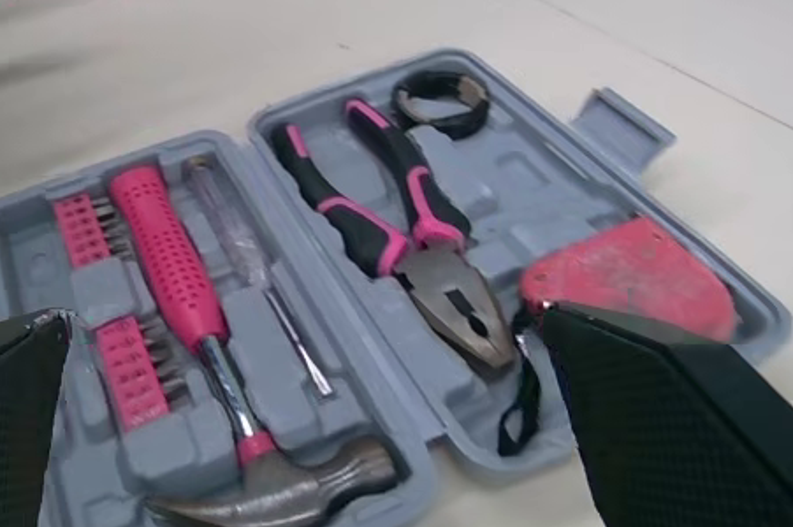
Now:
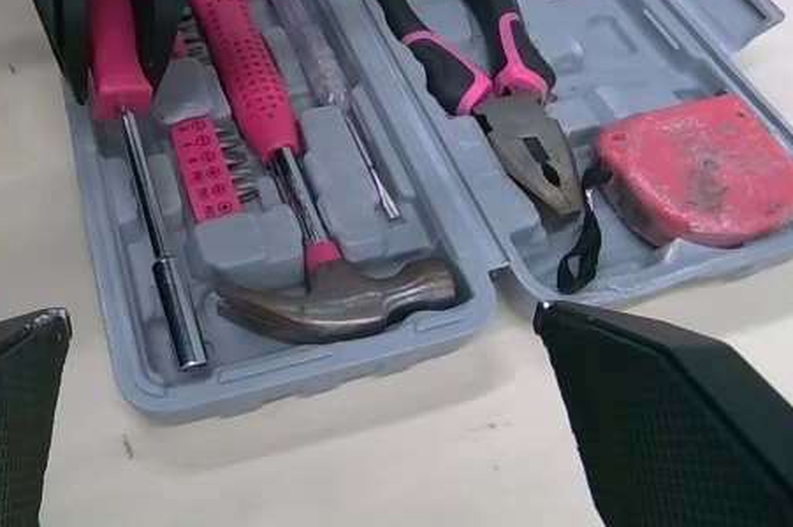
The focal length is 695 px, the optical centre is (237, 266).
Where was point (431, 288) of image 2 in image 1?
[368, 469]
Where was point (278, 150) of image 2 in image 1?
[203, 339]
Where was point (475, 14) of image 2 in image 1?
[389, 169]
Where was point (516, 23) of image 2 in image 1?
[424, 176]
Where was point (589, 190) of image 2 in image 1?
[521, 335]
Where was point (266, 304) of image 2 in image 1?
[197, 514]
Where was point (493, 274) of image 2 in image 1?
[430, 445]
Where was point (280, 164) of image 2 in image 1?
[206, 354]
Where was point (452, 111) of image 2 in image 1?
[373, 274]
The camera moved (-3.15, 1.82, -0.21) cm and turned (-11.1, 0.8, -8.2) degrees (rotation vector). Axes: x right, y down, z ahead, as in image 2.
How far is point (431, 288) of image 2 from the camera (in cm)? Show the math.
Same point in image 1: (368, 469)
Lens distortion: small
Corrected for the turn = (368, 469) rotated by (11.1, -0.8, 8.2) degrees = (334, 344)
Disparity in x = 334 - 431 = -97 px
Pixels from centre = 334 - 237 = 97 px
Depth = (focal length * move right - pixels from centre * move ahead) / disparity = (695 * (-3.15) - 97 * (-0.21)) / (-97) = (-2189.25 - (-20.37)) / (-97) = -2168.88 / (-97) = 22.4 cm
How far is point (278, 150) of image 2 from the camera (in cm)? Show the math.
Same point in image 1: (203, 339)
Lens distortion: small
Corrected for the turn = (203, 339) rotated by (11.1, -0.8, 8.2) degrees = (193, 198)
Disparity in x = 193 - 278 = -85 px
Pixels from centre = 193 - 237 = -44 px
Depth = (focal length * move right - pixels from centre * move ahead) / disparity = (695 * (-3.15) - (-44) * (-0.21)) / (-85) = (-2189.25 - 9.24) / (-85) = -2198.49 / (-85) = 25.9 cm
